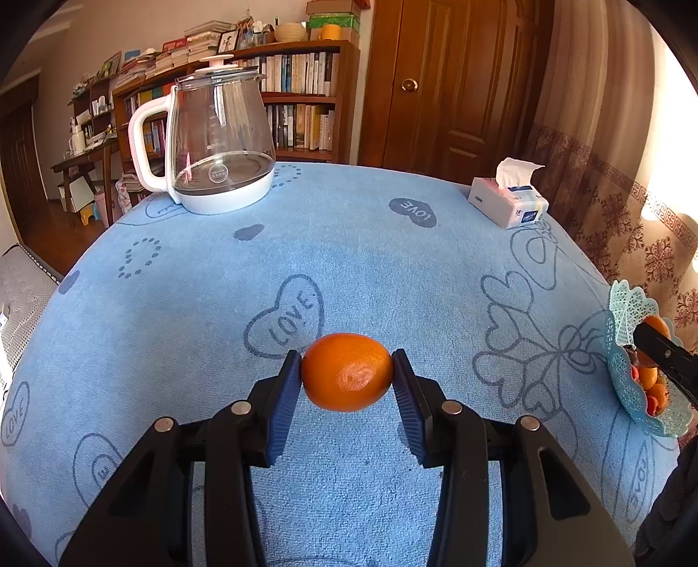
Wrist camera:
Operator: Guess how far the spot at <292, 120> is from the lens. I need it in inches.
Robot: It's 40.8 in away.
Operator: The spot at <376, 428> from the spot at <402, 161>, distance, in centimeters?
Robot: Looks like 131.2 cm.
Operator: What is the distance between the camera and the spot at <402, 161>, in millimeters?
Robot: It's 1218 mm away.
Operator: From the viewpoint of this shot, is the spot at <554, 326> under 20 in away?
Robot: yes
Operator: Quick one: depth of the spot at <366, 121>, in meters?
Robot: It's roughly 1.125 m from the lens.
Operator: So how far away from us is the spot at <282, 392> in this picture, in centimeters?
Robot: Estimated at 8.7 cm.
